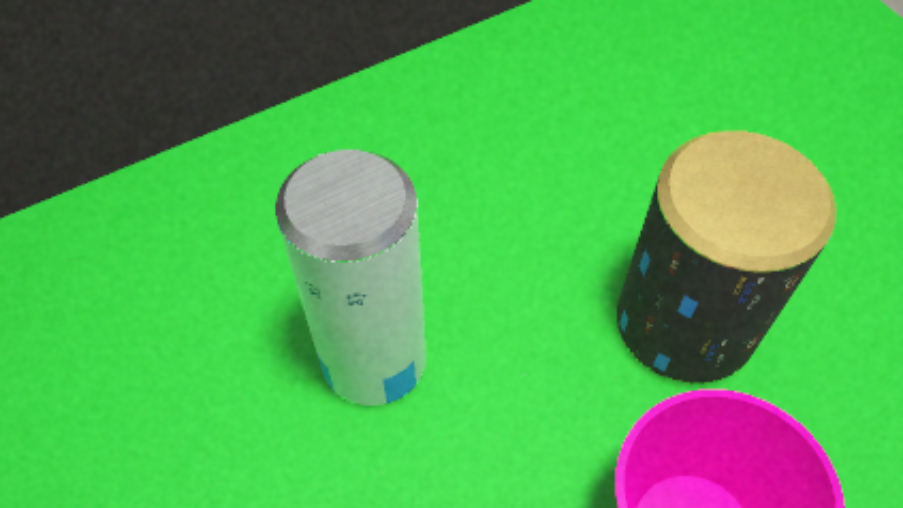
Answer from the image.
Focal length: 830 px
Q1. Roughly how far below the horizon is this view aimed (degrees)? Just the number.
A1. 55

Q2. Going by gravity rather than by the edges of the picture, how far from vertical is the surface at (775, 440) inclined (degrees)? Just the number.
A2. 13

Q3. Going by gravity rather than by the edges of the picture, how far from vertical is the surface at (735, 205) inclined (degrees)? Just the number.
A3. 90

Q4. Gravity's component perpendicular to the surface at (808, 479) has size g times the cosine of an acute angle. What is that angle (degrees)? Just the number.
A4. 77

